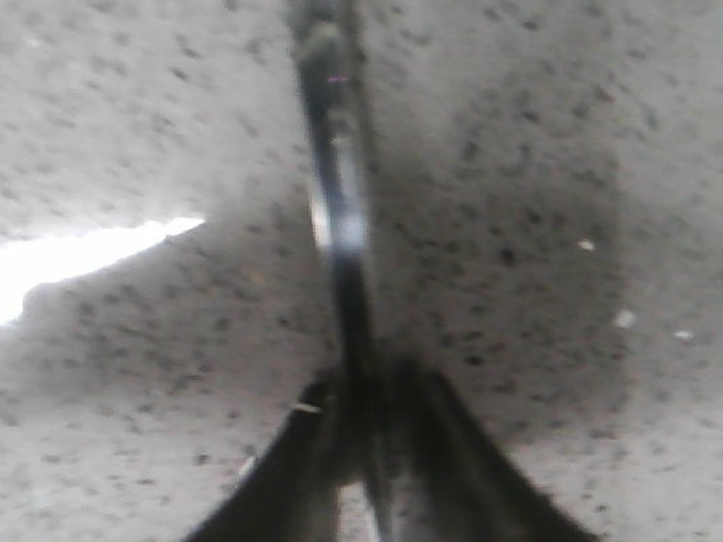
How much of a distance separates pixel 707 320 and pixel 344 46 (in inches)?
3.39

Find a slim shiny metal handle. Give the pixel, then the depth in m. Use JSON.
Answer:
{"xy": [337, 201], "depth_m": 0.112}

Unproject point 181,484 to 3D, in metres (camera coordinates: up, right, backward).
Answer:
(-0.040, -0.034, -0.127)

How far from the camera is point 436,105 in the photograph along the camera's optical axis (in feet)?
0.361

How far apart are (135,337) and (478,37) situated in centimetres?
7.7

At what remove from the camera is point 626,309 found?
126 mm

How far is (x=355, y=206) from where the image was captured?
0.370 ft

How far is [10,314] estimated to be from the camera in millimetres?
113

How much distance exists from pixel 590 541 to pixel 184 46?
0.087 metres

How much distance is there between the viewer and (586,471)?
13.7 cm

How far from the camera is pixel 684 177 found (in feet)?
0.390

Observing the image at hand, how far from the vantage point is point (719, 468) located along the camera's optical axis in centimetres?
14.0

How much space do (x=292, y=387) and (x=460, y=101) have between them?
59 millimetres

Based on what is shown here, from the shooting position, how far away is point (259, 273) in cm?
11.5

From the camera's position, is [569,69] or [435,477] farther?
[569,69]

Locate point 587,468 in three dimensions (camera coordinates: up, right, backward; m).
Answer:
(-0.040, 0.046, -0.136)

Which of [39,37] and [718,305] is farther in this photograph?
[718,305]
